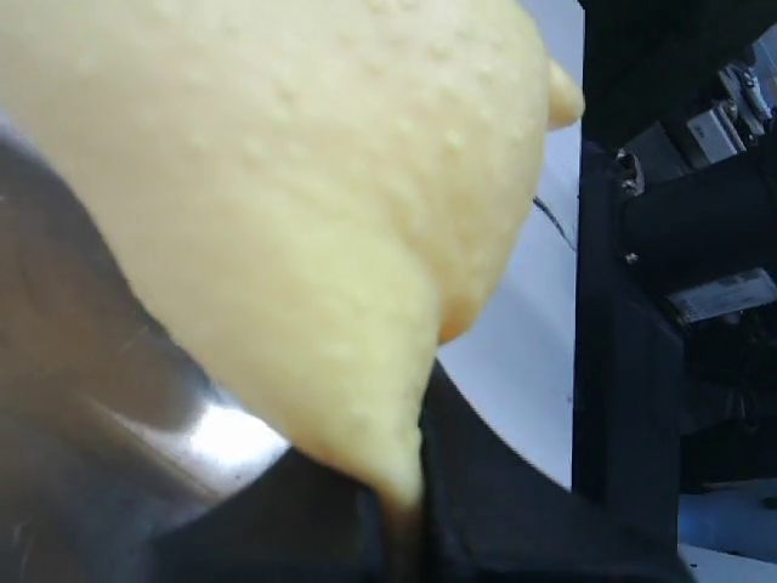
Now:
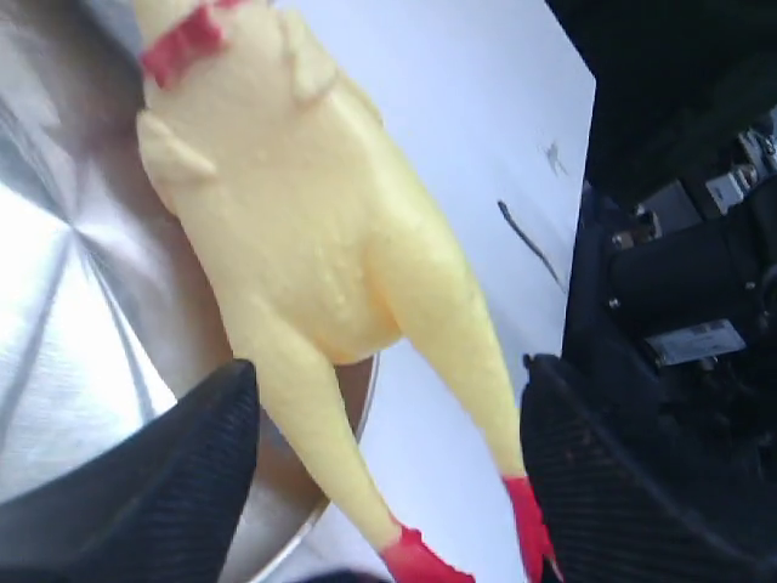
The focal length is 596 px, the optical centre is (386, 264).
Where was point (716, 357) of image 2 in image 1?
[744, 311]
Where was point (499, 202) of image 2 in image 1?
hidden
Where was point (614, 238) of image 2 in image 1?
[624, 183]
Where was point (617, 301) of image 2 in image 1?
[635, 256]
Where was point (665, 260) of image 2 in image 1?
[689, 203]
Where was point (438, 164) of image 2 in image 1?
hidden
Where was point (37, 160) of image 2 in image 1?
out of view
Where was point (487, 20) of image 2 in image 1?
out of view
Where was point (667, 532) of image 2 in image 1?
on the gripper
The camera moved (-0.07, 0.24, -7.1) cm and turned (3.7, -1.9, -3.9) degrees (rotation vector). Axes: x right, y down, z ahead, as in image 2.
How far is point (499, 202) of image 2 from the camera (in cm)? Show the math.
In image 1: hidden, so can't triangulate
Depth ≈ 44.3 cm
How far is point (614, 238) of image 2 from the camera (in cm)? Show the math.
In image 1: (624, 183)
Lens distortion: small
Without the rotation = (624, 183) rotated by (-3.7, 1.9, 3.9) degrees = (649, 238)
Parallax in x = 649 - 614 = 35 px
Pixels from centre = 649 - 386 = 263 px
Depth = (focal length · move right - pixels from centre · move ahead) / parallax = (596 · (-0.07) - 263 · (-7.1)) / 35 = (-41.72 - (-1867.3)) / 35 = 1825.58 / 35 = 52.2 cm
